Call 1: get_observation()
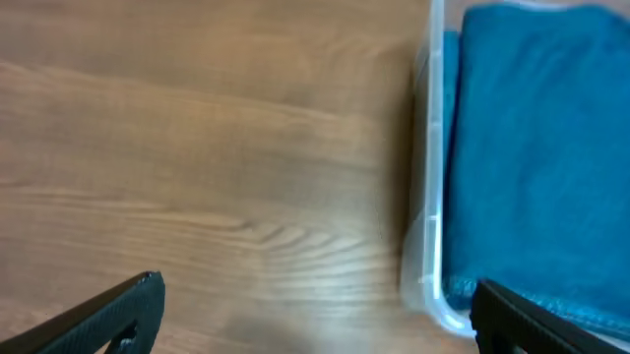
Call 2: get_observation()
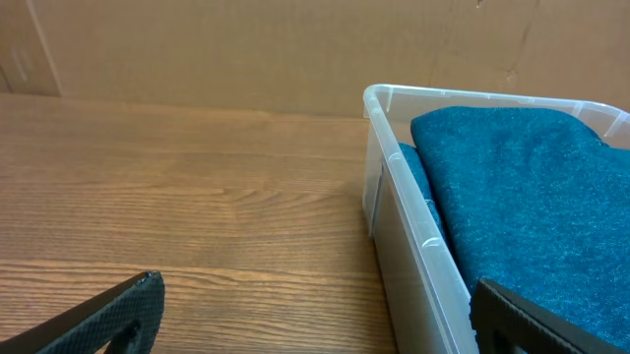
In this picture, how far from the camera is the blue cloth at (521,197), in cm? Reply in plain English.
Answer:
Looks like 20.4 cm.
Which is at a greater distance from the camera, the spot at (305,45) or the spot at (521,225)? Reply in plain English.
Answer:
Farther: the spot at (305,45)
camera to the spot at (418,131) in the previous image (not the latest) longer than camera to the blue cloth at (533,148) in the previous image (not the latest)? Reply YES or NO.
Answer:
YES.
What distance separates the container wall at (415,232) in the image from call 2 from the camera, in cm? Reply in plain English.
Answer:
The depth is 17.0 cm.
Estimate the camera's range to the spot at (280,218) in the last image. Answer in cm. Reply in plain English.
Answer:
35.7 cm or so.
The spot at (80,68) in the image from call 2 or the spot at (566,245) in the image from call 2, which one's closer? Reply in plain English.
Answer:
That would be the spot at (566,245) in the image from call 2.
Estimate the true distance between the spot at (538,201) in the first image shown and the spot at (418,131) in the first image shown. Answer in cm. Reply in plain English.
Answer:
They're about 17.1 cm apart.
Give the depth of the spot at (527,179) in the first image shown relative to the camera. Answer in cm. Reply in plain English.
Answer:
The depth is 26.6 cm.
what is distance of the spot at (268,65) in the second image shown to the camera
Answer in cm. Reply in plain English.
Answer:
That's 56.2 cm.
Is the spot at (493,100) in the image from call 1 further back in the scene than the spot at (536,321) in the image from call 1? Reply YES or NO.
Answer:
YES.
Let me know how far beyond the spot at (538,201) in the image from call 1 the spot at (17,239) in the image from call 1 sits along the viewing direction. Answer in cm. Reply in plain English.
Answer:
It's 8.2 cm farther away.
